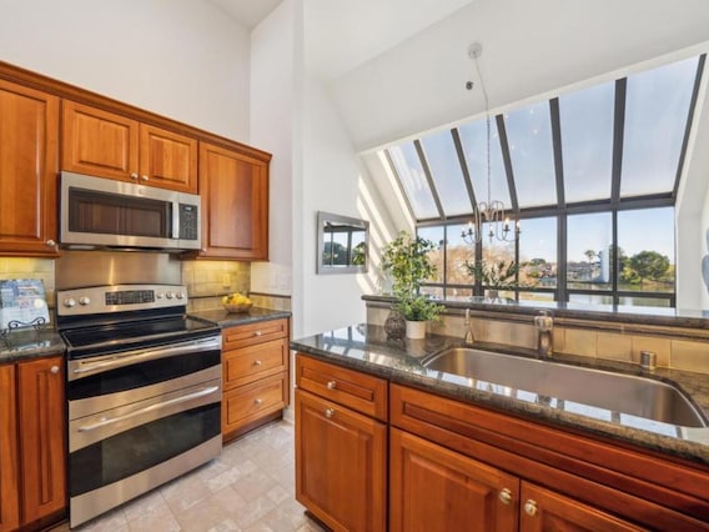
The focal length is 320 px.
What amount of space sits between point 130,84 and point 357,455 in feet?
10.2

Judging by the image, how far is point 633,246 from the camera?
5050 mm

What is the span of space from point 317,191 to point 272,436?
224 cm

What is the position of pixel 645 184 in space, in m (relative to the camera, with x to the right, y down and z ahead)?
(4.28, -1.21, 4.91)

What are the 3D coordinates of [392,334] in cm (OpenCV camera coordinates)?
(20, 37, 174)

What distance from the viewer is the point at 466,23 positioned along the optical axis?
305 cm

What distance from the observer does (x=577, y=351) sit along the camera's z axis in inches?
58.1

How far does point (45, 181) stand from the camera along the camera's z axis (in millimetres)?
1739

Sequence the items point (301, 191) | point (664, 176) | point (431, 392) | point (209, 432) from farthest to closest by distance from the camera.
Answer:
point (664, 176), point (301, 191), point (209, 432), point (431, 392)

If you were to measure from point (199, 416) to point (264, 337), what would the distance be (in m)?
0.70

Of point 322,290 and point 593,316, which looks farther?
point 322,290

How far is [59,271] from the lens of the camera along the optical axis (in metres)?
2.03

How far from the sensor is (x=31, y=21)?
2.02 meters

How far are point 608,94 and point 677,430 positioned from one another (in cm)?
507

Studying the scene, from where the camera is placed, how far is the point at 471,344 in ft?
5.37

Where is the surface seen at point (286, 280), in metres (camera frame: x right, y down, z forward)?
(-0.61, 0.13, 2.83)

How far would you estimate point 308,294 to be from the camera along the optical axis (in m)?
2.98

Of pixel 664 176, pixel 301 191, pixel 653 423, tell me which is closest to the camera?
pixel 653 423

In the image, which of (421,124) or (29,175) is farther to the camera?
(421,124)

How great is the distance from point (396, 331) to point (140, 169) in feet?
6.64

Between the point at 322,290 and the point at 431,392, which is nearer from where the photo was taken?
the point at 431,392

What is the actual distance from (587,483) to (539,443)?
0.13 meters

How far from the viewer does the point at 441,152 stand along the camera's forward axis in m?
5.59
